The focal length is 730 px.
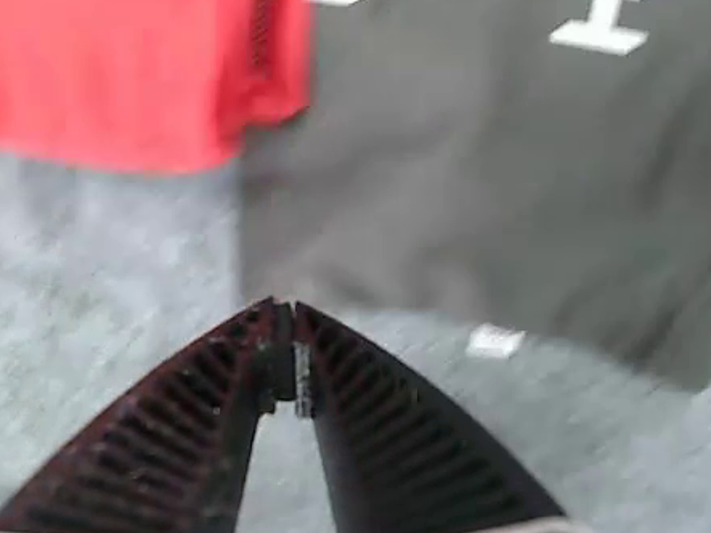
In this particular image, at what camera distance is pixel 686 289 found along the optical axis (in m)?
0.221

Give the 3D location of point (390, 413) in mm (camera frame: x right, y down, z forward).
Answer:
(5, 21, 105)

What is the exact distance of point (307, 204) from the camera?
0.693ft

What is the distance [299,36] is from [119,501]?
135mm

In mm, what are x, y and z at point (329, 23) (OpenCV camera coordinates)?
(-7, -63, 186)

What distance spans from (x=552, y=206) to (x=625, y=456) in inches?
4.46

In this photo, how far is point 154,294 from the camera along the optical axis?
23.2 cm

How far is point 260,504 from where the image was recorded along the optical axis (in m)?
0.269

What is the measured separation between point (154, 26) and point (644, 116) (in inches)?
5.12

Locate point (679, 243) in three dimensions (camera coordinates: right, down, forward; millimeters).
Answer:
(93, -7, 213)

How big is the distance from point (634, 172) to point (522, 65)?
0.147 feet

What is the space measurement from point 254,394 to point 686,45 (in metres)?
0.142

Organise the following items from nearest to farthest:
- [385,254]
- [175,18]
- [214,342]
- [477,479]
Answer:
1. [477,479]
2. [214,342]
3. [175,18]
4. [385,254]

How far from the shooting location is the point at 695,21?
181 mm

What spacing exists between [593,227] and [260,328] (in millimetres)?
122

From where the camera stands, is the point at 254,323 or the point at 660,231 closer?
the point at 254,323

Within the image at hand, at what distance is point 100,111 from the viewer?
19.7 cm

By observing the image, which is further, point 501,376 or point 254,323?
point 501,376

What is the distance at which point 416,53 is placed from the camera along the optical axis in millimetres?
187

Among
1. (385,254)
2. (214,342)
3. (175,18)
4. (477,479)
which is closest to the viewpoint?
(477,479)

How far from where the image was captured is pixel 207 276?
230 millimetres

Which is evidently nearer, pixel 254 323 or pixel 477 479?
pixel 477 479

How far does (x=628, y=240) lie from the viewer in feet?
0.698
